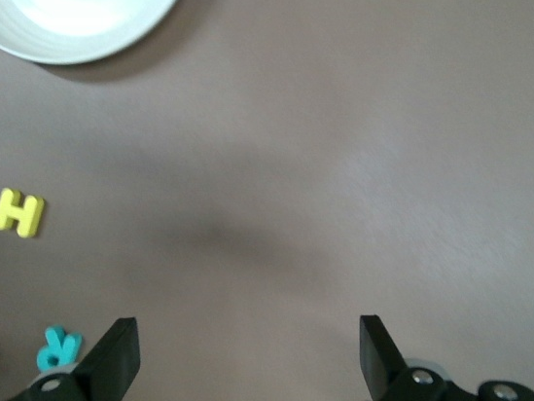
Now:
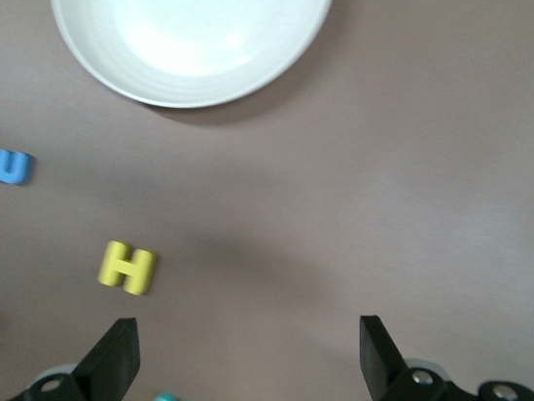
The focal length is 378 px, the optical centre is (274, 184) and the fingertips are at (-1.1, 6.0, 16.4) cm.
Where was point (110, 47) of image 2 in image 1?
[0, 6]
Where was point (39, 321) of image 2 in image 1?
out of view
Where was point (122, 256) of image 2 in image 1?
[14, 202]
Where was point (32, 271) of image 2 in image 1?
out of view
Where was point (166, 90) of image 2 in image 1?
[53, 48]
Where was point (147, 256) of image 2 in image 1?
[34, 201]
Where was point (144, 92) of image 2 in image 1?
[32, 51]
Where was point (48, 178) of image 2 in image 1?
out of view
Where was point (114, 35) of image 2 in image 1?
out of view
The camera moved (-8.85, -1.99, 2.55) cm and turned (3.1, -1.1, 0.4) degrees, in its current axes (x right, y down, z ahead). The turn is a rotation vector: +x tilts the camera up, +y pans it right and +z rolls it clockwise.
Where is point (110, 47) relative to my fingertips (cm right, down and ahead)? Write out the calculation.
Match in image 1: (0, 6)
Lens distortion: small
With the camera's turn undone = (0, 6) rotated by (-3.1, 1.1, -0.4) degrees = (16, 34)
Disparity in x = 16 - 110 = -94 px
Pixels from centre = 16 - 274 = -258 px
Depth = (focal length * move right - pixels from centre * move ahead) / disparity = (378 * (-8.85) - (-258) * 2.55) / (-94) = (-3345.3 - (-657.9)) / (-94) = -2687.4 / (-94) = 28.6 cm
Right of the camera ≈ -12.5 cm
Down from the camera ≈ -10.5 cm
Offset = (right, down, depth) - fingertips = (-12.5, -10.5, 28.6) - (-1.1, 6.0, 16.4) = (-11.4, -16.5, 12.2) cm
If I closed now, would that point be between the fingertips? no
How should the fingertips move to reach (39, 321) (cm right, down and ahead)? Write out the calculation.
Match in image 1: out of view, so can't triangulate
Estimated depth ≈ 27.5 cm
Right of the camera ≈ -17.3 cm
Down from the camera ≈ 10.1 cm
Offset = (right, down, depth) - fingertips = (-17.3, 10.1, 27.5) - (-1.1, 6.0, 16.4) = (-16.2, 4.1, 11.1) cm
If I closed now, would that point be between the fingertips? no
